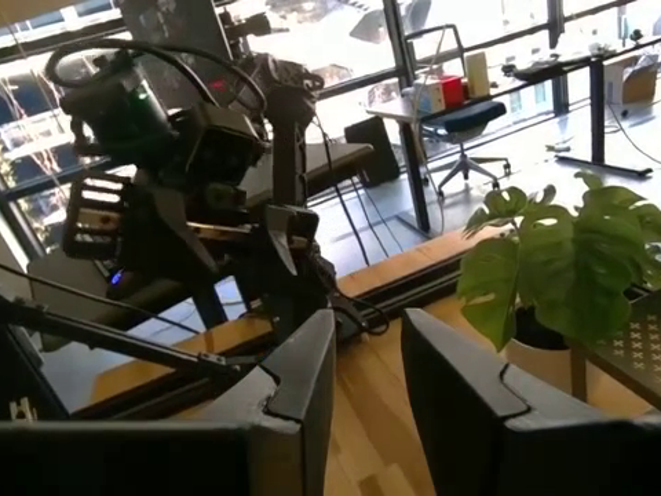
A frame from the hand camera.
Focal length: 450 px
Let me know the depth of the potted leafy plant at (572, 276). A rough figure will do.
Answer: About 1 foot from the camera.
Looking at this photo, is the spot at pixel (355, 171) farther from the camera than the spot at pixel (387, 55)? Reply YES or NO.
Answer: NO
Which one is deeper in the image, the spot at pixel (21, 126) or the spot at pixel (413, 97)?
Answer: My answer is the spot at pixel (21, 126).
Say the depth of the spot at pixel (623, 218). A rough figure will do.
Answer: It's 1 foot away.
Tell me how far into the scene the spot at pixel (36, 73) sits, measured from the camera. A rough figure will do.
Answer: Its depth is about 10 feet.
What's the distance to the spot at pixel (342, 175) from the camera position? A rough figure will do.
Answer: Roughly 3 feet.
